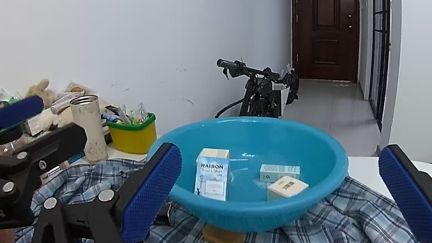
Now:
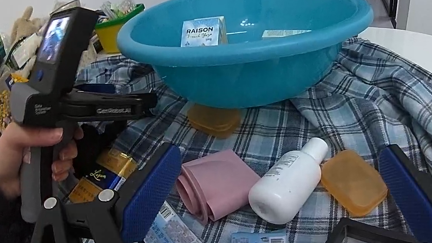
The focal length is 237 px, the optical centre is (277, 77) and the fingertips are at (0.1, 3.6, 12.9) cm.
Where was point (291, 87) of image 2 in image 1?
[283, 223]
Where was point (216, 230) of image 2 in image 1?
out of view
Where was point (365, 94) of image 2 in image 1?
[338, 222]
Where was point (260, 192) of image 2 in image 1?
out of view
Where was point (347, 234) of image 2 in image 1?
out of view
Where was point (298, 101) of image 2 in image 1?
[287, 228]
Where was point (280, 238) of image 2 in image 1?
out of view
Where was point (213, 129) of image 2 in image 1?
out of view
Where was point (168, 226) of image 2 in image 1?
out of view
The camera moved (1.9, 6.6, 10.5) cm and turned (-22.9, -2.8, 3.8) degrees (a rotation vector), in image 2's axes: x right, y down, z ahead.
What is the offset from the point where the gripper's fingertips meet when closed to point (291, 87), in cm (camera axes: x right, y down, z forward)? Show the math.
In image 1: (283, 223)
Lens distortion: too large to triangulate
Estimated depth ≈ 23.4 cm
Right of the camera = (x - centre x) × depth / focal length = (291 - 277) × 23.4 / 237 = 1.4 cm
Down from the camera = (y - centre y) × depth / focal length = (87 - 77) × 23.4 / 237 = 1.0 cm
Offset = (right, down, depth) - fingertips = (1.4, 1.0, 23.4) - (0.1, 3.6, 12.9) = (1.3, -2.6, 10.5) cm
Is that point where the fingertips would close? no
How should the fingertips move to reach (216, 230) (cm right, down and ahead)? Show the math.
In image 1: out of view, so can't triangulate
Estimated depth ≈ 16.4 cm
Right of the camera ≈ -5.2 cm
Down from the camera ≈ 13.0 cm
Offset = (right, down, depth) - fingertips = (-5.2, 13.0, 16.4) - (0.1, 3.6, 12.9) = (-5.3, 9.4, 3.5) cm
Is that point where the fingertips would close? no
